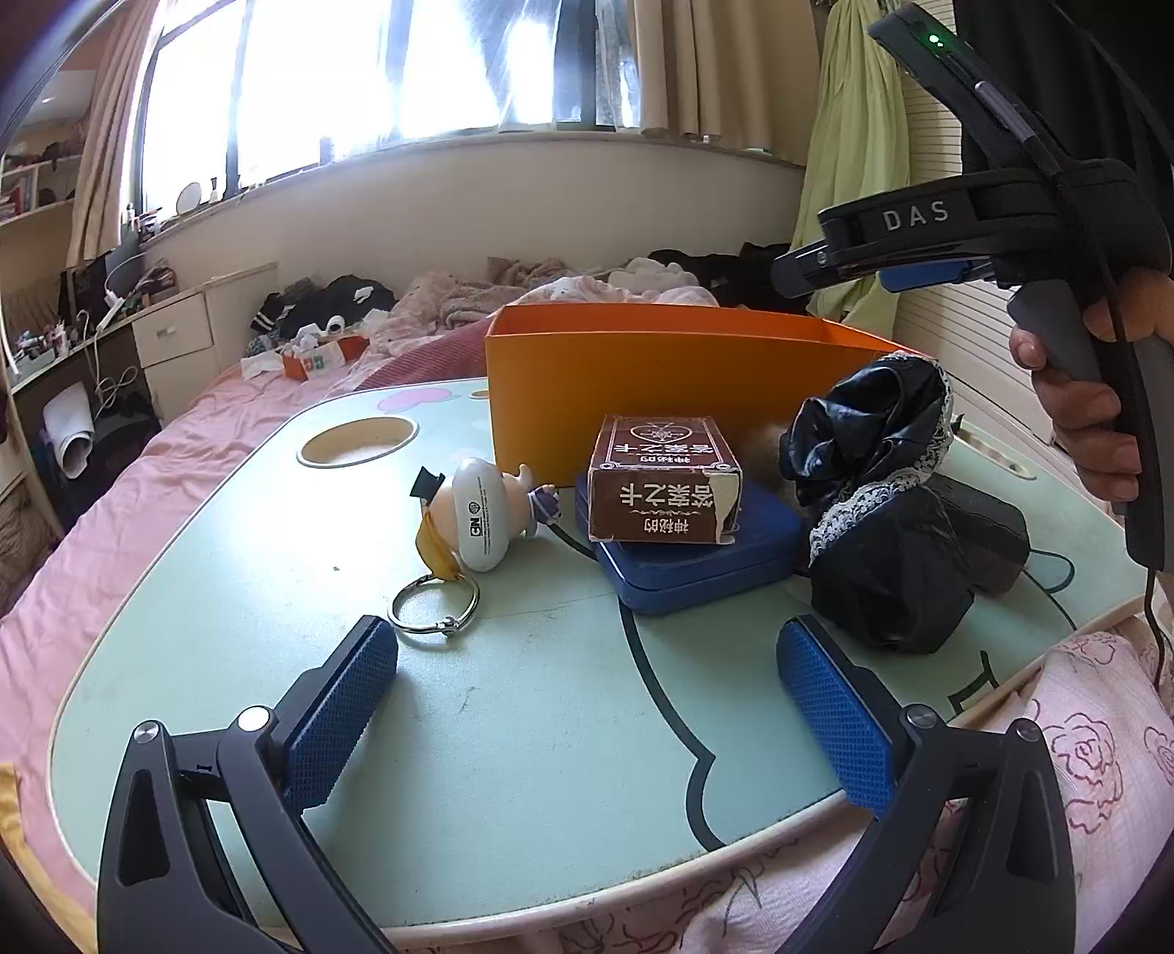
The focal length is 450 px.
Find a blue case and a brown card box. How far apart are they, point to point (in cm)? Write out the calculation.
Blue case: pixel (698, 566), depth: about 12.7 cm
Brown card box: pixel (665, 489), depth: about 12.2 cm
Difference in the image plane: about 2.5 cm
Depth difference = 12.7 - 12.2 = 0.5 cm
Distance = sqrt(difference in the image plane^2 + depth difference^2) = sqrt(2.5^2 + 0.5^2) = 2.5 cm
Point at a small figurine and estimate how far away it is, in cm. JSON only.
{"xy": [478, 514], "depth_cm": 13.9}
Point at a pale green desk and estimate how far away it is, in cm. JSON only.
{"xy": [221, 624], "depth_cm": 12.3}
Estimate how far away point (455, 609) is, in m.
0.135
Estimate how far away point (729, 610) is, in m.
0.134
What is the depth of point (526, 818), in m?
0.081
